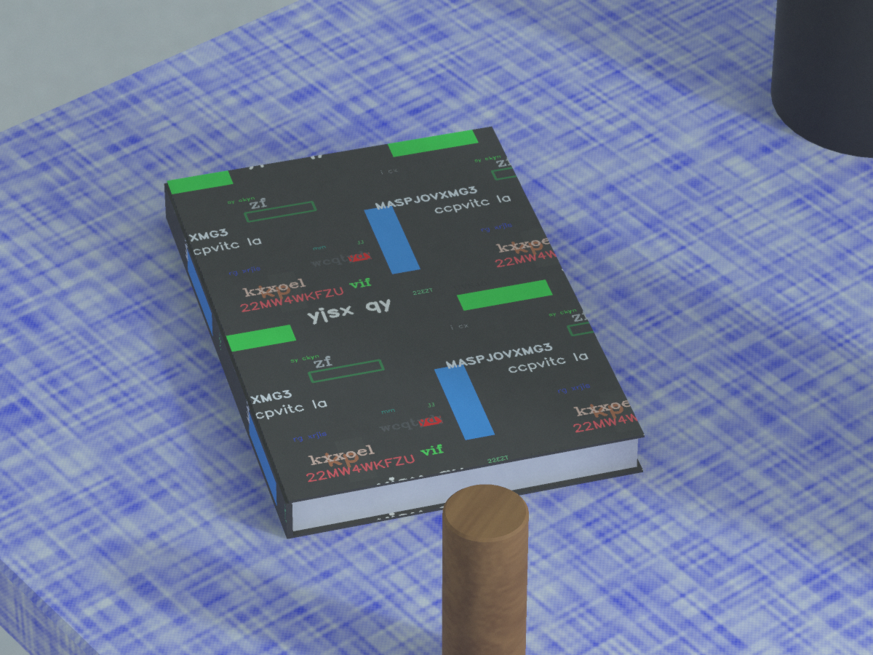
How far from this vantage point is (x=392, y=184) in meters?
1.366

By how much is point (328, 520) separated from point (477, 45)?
0.269m

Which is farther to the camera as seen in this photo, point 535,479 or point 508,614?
point 535,479

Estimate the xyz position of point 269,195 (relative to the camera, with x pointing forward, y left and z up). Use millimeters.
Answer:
(1361, 58, 45)

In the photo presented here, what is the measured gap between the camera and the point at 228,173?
1.371 m

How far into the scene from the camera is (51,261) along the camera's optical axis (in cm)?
135.8

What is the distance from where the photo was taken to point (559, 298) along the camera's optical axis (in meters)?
1.318

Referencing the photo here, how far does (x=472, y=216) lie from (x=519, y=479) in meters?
0.125

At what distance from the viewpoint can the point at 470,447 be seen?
125.9 centimetres

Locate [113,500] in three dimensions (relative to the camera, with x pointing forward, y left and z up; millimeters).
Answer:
(1263, 103, -55)

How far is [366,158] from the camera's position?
137.8 centimetres

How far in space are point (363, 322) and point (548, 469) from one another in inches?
3.44

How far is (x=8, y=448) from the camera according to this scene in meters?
1.282

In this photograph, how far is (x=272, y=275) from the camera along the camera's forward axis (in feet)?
4.353

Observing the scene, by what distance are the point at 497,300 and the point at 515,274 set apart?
0.60 inches

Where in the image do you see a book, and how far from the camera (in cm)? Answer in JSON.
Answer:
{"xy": [397, 330], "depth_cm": 130.4}

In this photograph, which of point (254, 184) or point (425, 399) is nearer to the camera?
point (425, 399)

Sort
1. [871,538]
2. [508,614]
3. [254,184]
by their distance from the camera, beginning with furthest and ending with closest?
[254,184] → [871,538] → [508,614]
